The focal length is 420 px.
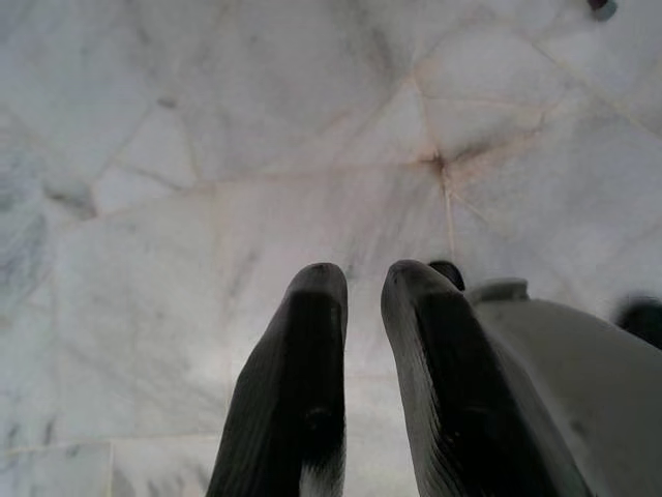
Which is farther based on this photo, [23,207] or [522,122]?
[23,207]

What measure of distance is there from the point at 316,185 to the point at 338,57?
212 millimetres

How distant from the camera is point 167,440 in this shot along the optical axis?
2.381ft

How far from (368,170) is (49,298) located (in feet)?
2.07

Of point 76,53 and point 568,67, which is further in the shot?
point 76,53

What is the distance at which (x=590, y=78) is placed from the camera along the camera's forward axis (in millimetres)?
626

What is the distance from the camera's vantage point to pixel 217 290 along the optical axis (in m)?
0.71

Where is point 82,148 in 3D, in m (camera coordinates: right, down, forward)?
(-0.468, -0.185, 0.786)

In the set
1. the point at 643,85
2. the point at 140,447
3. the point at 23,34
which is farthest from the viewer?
the point at 23,34

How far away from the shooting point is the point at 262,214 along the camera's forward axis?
701mm

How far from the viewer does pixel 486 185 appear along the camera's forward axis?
64.2 cm

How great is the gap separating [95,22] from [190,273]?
0.53m

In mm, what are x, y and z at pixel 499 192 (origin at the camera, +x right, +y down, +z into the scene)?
(253, -84, 638)

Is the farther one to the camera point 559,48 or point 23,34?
point 23,34

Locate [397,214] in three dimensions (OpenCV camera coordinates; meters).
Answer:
(0.102, -0.051, 0.662)

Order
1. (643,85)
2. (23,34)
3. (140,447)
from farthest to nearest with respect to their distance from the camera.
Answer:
1. (23,34)
2. (140,447)
3. (643,85)

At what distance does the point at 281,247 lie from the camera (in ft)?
2.28

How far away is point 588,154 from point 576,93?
9.4cm

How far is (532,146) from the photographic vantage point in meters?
0.63

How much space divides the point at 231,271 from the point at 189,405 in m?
0.24

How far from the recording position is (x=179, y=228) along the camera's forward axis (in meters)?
0.73

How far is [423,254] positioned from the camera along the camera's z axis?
65.4cm

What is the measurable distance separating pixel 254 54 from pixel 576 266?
0.61 m
